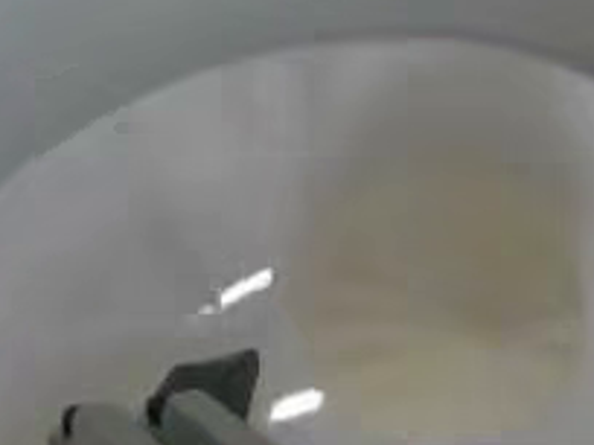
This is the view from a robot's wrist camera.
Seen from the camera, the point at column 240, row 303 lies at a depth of 27 centimeters.
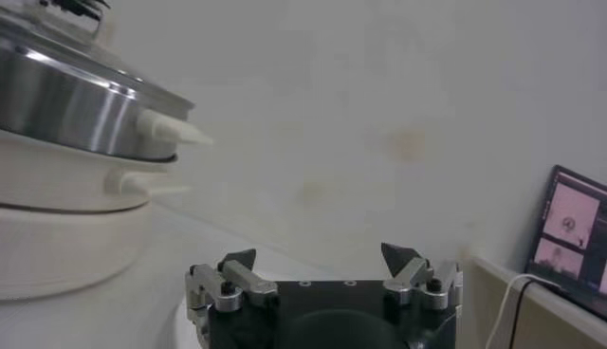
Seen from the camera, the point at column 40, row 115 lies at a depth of 24 centimeters.
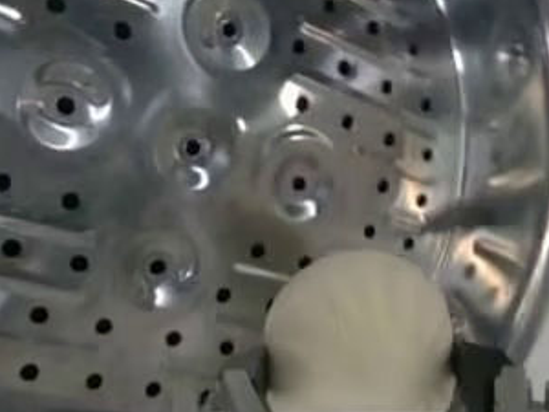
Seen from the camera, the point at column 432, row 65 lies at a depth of 29 centimeters.
